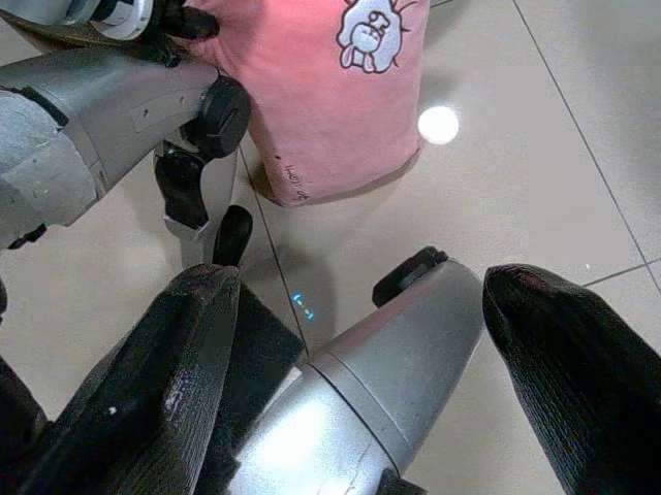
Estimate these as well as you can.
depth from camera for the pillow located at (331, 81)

Depth: 42.8 centimetres.

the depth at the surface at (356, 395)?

Estimated at 17.2 centimetres.

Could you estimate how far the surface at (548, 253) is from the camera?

The camera is 66.8 centimetres from the surface at (548, 253).

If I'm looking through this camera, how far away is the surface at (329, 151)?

Its depth is about 52.1 centimetres.

